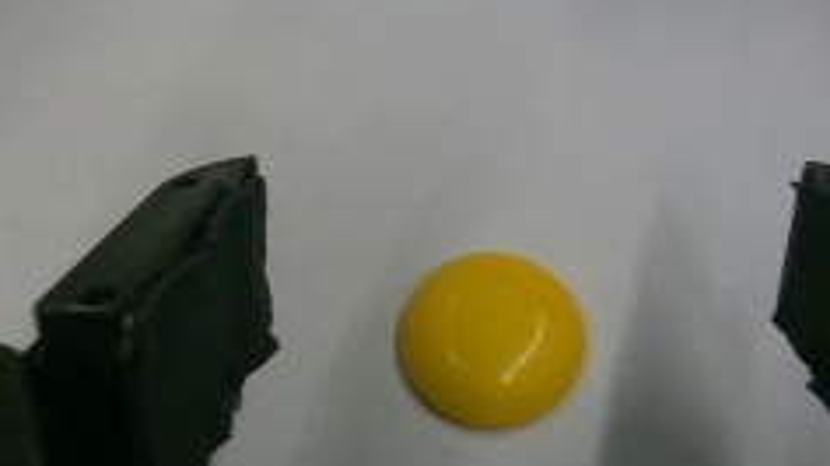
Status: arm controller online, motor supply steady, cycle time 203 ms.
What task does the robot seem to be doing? Reaching to grasp an object
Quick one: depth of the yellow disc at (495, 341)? I'd say 11.7 cm.
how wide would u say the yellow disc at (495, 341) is I'd estimate 3.0 cm.
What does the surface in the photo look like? It is a plain, smooth, white or light grey surface.
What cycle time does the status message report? 203 ms
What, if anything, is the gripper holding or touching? The gripper is open and isn't holding anything.
